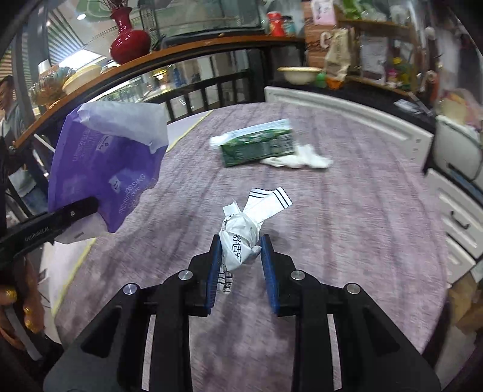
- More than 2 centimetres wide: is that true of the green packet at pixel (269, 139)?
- yes
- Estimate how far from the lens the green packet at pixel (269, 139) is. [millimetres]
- 263 millimetres from the camera.
